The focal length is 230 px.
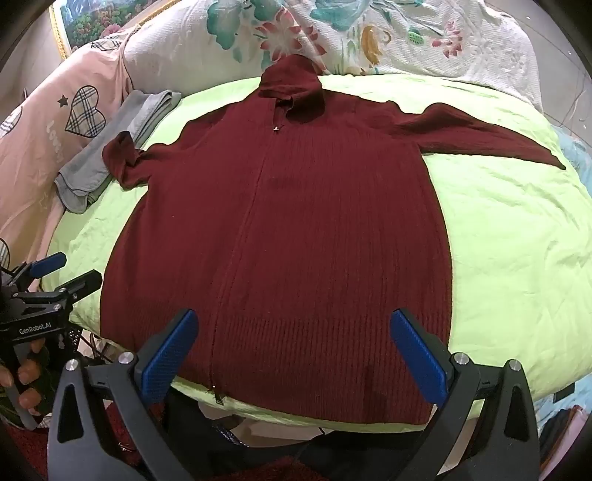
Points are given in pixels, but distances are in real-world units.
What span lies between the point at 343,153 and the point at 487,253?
0.25 metres

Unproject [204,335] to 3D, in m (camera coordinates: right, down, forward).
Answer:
(-0.090, 0.093, 0.210)

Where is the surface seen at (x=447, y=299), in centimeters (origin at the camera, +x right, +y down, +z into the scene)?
(14.4, 5.1, 17.3)

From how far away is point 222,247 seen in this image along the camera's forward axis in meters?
0.27

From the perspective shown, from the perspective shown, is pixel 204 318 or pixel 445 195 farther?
pixel 445 195

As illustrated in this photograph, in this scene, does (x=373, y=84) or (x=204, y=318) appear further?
(x=373, y=84)

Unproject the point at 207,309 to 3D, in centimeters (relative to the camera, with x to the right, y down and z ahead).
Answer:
(-9.1, 7.0, 22.7)

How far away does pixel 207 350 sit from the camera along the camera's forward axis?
0.653 ft

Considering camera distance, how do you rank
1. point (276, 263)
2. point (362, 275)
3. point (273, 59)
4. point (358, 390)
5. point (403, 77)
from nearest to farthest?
1. point (358, 390)
2. point (362, 275)
3. point (276, 263)
4. point (403, 77)
5. point (273, 59)

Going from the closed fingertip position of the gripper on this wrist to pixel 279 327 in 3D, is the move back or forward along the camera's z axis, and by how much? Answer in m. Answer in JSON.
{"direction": "forward", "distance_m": 0.073}

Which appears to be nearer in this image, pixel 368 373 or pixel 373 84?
pixel 368 373

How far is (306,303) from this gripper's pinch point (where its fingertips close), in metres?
0.08

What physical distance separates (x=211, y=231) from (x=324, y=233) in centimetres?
14.7

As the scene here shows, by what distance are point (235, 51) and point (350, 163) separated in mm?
531

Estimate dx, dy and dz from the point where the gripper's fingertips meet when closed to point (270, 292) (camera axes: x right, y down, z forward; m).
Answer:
(-0.023, 0.011, 0.096)

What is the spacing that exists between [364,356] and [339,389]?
3.5 cm

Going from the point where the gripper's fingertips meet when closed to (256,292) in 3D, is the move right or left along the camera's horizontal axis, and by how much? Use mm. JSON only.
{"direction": "left", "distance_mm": 38}

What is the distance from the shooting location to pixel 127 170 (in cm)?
44.0

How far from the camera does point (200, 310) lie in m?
0.23

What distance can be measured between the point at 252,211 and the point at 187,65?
2.078 ft

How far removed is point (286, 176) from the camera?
0.32 metres

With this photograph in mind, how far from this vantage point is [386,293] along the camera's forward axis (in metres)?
0.20

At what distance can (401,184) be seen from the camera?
26.4 cm

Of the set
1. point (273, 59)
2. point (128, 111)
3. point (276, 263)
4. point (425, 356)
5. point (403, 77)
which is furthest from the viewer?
point (128, 111)

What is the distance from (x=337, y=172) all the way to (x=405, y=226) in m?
0.13

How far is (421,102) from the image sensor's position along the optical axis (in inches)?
14.80

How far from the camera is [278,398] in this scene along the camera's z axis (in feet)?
0.55
